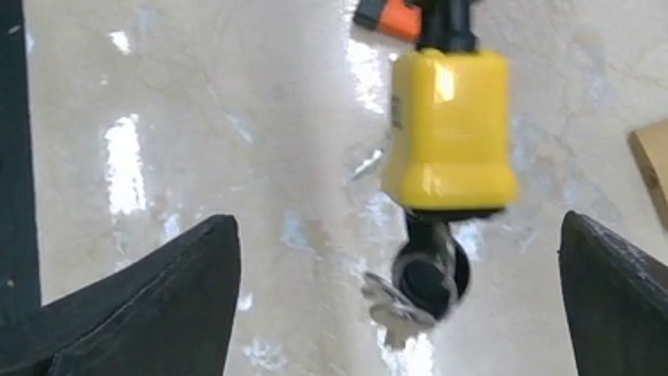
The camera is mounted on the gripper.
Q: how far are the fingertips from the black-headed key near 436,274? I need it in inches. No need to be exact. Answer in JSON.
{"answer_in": 1}
